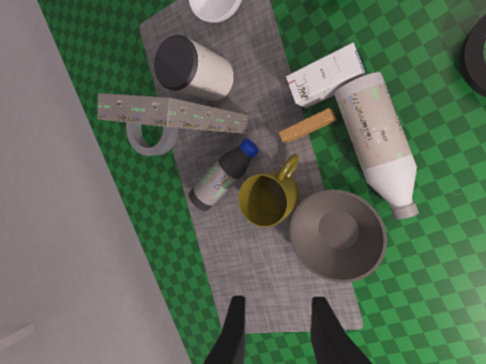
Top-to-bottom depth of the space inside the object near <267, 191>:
0.065 m
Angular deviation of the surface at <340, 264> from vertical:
46 deg
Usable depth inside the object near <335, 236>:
0.033 m
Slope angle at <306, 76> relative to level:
0 deg
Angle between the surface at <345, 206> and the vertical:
48 deg
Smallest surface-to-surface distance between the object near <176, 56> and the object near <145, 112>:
0.019 m
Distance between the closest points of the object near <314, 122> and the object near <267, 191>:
0.023 m
